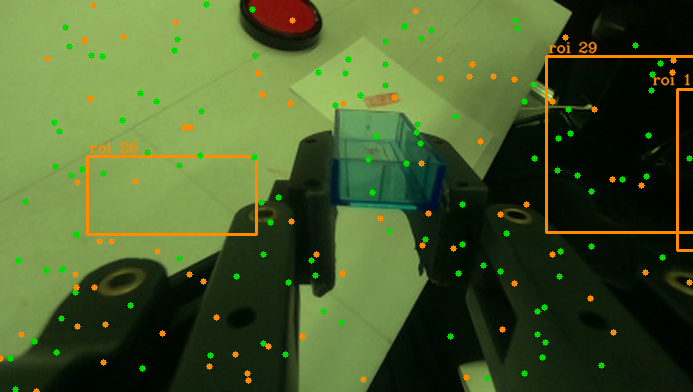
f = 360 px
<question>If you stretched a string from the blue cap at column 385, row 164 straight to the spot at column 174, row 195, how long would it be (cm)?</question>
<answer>15.5</answer>
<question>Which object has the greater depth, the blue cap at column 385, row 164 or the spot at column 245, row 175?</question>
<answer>spot at column 245, row 175</answer>
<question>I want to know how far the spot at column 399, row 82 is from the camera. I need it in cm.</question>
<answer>31.4</answer>
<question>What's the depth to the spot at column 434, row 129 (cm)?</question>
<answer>29.7</answer>
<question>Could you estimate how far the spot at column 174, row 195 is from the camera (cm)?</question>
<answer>20.1</answer>
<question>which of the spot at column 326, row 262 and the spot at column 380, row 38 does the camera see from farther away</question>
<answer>spot at column 380, row 38</answer>
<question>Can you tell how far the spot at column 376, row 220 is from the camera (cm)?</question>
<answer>23.6</answer>
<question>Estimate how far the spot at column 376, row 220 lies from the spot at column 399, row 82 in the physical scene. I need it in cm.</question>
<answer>14.3</answer>
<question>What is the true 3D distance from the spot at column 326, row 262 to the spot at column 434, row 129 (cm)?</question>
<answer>23.2</answer>
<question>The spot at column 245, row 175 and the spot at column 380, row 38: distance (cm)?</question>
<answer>20.4</answer>
